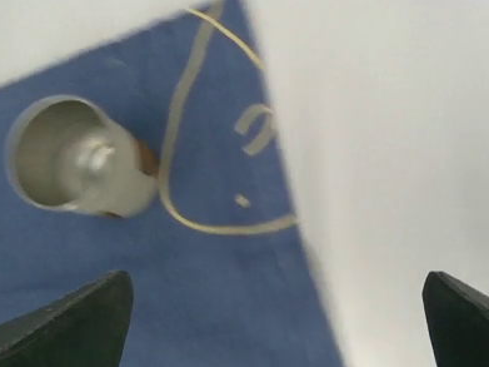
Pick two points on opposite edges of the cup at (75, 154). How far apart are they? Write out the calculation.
Physical size ≈ 10.4 cm
Edge pixels: (6, 147), (158, 163)
Size in the image = √((158 - 6)² + (163 - 147)²) = 153 px
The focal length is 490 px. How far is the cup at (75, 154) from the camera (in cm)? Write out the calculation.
Distance = focal length · physical size / size in the image = 490 · 10.4 / 153 = 33.3 cm
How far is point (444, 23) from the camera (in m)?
0.371
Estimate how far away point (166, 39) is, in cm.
40.5
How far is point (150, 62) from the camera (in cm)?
40.5
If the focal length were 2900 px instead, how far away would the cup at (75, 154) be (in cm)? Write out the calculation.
Distance = focal length · physical size / size in the image = 2900 · 10.4 / 153 = 197.1 cm
